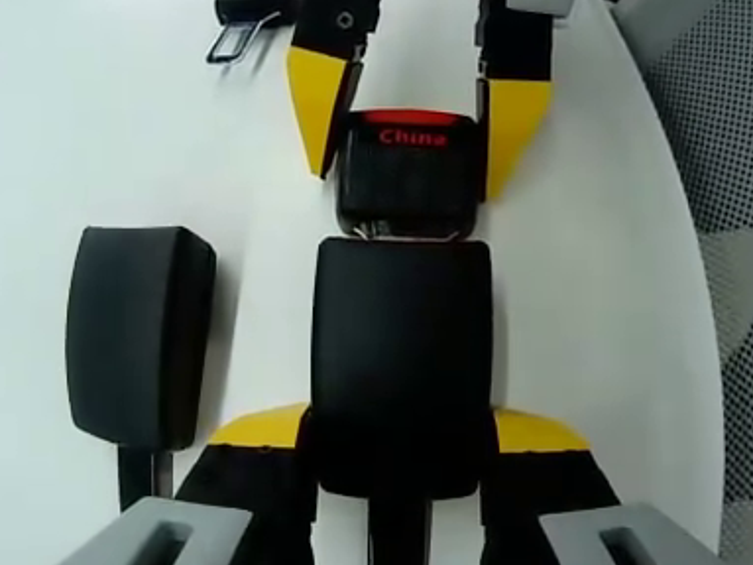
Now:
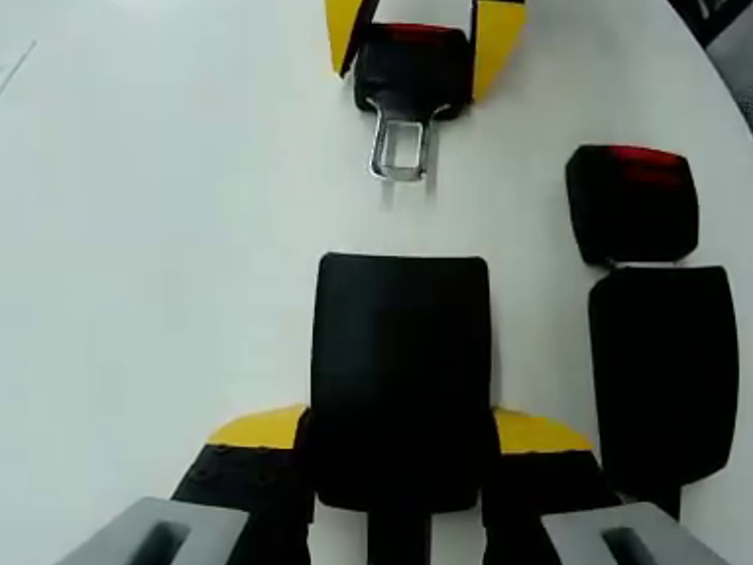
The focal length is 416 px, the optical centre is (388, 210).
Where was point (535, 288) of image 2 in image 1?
[304, 251]
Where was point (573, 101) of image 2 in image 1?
[411, 63]
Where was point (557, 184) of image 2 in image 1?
hidden
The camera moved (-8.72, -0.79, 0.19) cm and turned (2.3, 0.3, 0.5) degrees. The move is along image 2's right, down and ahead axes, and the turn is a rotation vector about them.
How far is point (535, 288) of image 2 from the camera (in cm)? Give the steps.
In image 1: (304, 251)
Lens distortion: too large to triangulate
Depth ~ 14.9 cm
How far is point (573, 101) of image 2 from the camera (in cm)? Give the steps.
In image 1: (411, 63)
Lens distortion: too large to triangulate
Depth ~ 19.8 cm
